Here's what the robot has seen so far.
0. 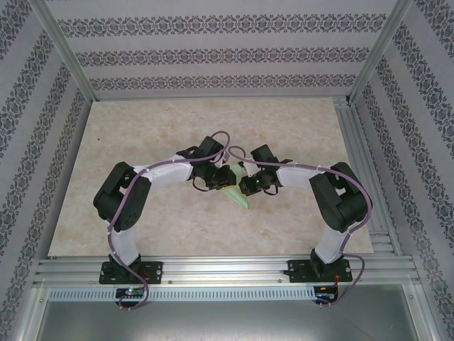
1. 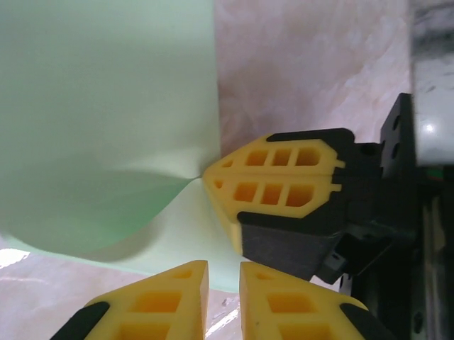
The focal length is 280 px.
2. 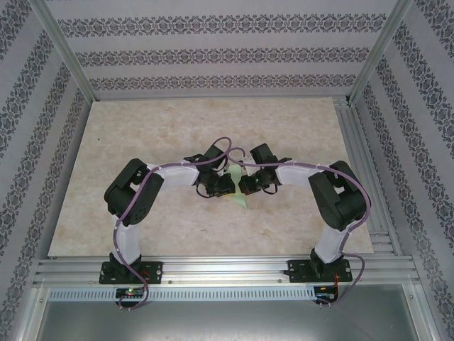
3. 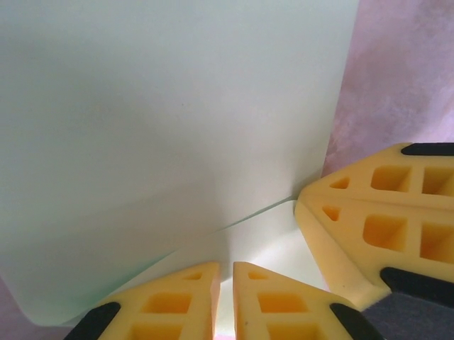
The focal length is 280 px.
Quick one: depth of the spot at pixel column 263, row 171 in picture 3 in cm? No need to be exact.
about 9 centimetres

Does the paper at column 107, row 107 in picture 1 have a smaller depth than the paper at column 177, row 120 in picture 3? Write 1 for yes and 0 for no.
0

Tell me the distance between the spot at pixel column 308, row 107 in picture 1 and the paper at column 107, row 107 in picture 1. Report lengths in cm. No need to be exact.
about 13 centimetres

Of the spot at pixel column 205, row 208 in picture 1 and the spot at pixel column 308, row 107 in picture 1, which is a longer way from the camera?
the spot at pixel column 308, row 107 in picture 1

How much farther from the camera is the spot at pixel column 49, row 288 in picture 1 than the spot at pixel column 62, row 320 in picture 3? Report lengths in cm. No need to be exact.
4 centimetres

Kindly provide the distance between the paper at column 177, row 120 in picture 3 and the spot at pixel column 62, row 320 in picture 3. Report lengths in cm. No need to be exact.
about 6 centimetres

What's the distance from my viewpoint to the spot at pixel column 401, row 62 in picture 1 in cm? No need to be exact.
about 25 centimetres

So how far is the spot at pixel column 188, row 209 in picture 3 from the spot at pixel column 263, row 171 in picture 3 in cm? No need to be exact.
about 3 centimetres

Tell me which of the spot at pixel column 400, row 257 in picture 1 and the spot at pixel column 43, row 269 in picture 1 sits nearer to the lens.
the spot at pixel column 400, row 257 in picture 1

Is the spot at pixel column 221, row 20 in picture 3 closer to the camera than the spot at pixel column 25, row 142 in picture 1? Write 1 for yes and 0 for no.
1

